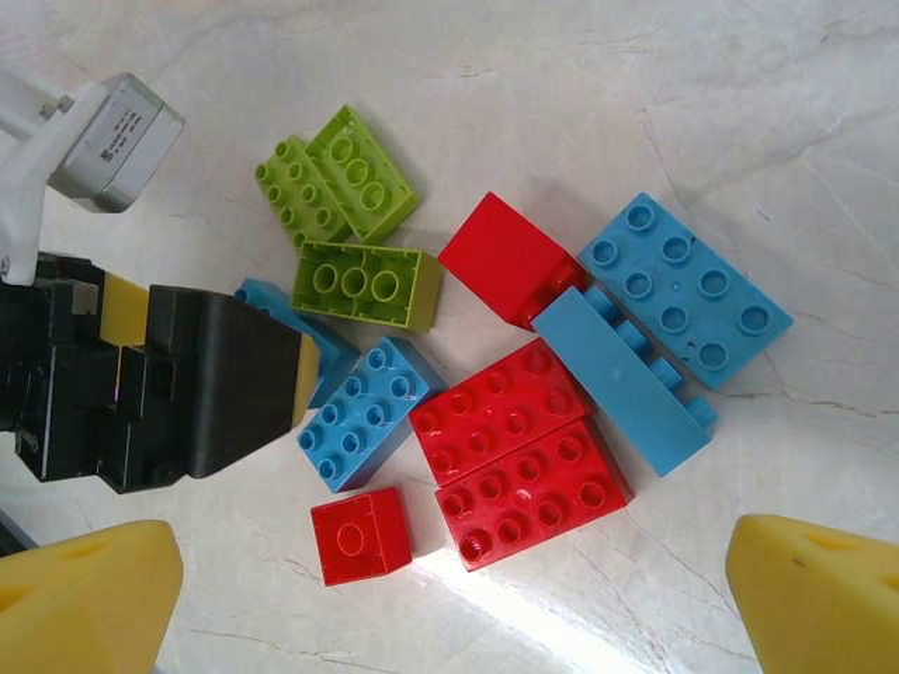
the small red four-stud brick at pixel (361, 534) aperture needed:
1.5 in
